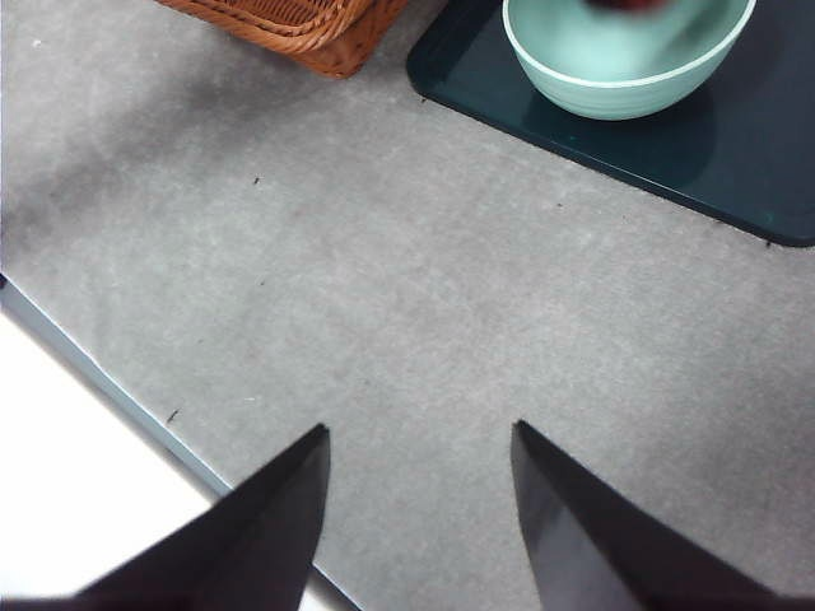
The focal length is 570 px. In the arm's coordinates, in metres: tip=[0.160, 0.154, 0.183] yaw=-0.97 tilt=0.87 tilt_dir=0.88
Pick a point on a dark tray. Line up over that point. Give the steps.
Dark tray: pixel (729, 153)
Where the gripper would land: (526, 518)
Error right in the image ≈ 0.120 m
Error up in the image ≈ 0.176 m
Image right, in the arm's axes = (cos(yaw), sin(yaw)) = (cos(-0.97), sin(-0.97)) = (0.565, -0.825)
Image up, in the arm's axes = (-sin(yaw), cos(yaw)) = (0.825, 0.565)
Move = error right * image right + error up * image up = 0.120 * (0.565, -0.825) + 0.176 * (0.825, 0.565) = (0.213, 0.000) m
New position = tip + move = (0.160, 0.154) + (0.213, 0.000) = (0.373, 0.154) m
Length of the move = sqrt(0.213^2 + 0.000^2) = 0.213 m
Lined up before the move (within 0.02 m)? 0.213 >= 0.02, so no
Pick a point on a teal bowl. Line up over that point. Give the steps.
Teal bowl: pixel (606, 64)
Where the gripper would land: (526, 518)
Error right in the image ≈ 0.068 m
Error up in the image ≈ 0.248 m
Image right, in the arm's axes = (cos(yaw), sin(yaw)) = (cos(-0.97), sin(-0.97)) = (0.565, -0.825)
Image up, in the arm's axes = (-sin(yaw), cos(yaw)) = (0.825, 0.565)
Move = error right * image right + error up * image up = 0.068 * (0.565, -0.825) + 0.248 * (0.825, 0.565) = (0.243, 0.084) m
New position = tip + move = (0.160, 0.154) + (0.243, 0.084) = (0.403, 0.238) m
Length of the move = sqrt(0.243^2 + 0.084^2) = 0.257 m
Lined up before the move (within 0.02 m)? 0.257 >= 0.02, so no
